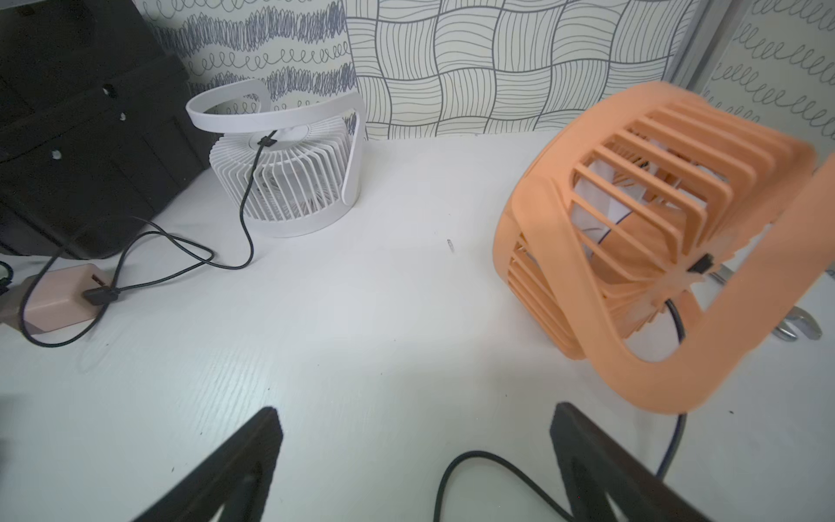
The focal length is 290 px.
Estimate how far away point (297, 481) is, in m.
0.156
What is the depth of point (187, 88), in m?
0.343
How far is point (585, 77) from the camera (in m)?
0.382
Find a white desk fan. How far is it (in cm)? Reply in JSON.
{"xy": [305, 185], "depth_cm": 26.7}
